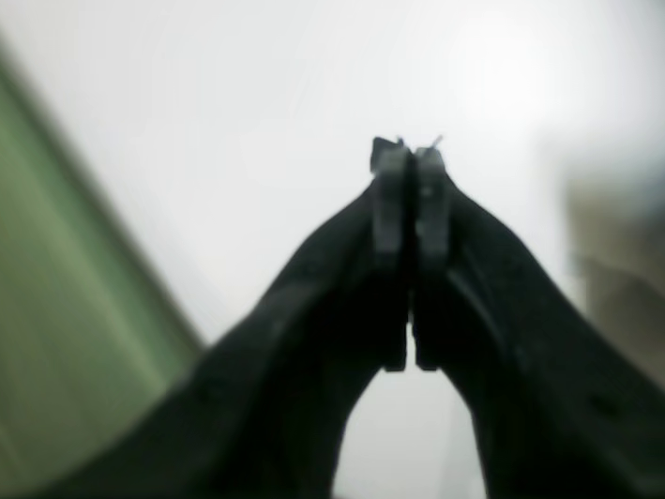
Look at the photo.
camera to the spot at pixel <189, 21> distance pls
10.7 in
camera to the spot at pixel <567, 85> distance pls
6.9 in
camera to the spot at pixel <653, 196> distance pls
6.6 in
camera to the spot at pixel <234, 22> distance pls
10.1 in
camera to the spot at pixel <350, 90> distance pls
9.0 in
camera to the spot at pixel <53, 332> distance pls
15.8 in
